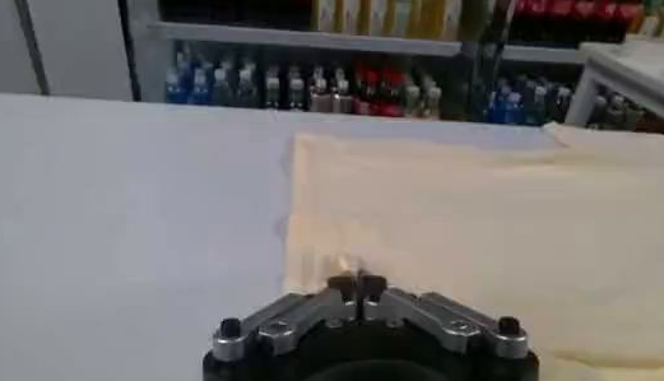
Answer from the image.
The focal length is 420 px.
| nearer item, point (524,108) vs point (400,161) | Point (400,161) |
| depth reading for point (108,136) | 42.8 centimetres |
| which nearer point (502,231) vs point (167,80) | Point (502,231) |
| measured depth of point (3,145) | 39.5 centimetres |
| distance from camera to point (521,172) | 44.3 centimetres |
